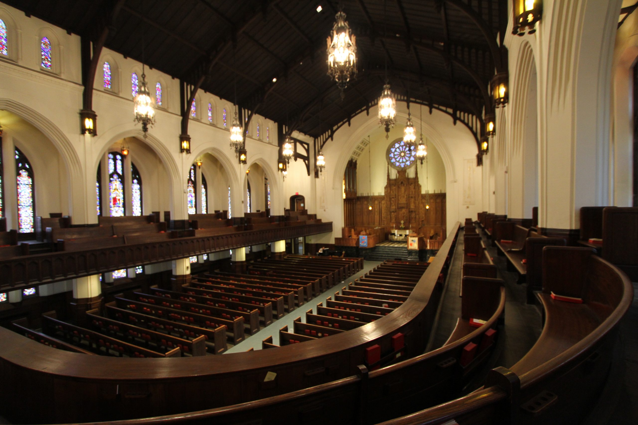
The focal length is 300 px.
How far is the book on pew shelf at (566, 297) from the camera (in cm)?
291.2
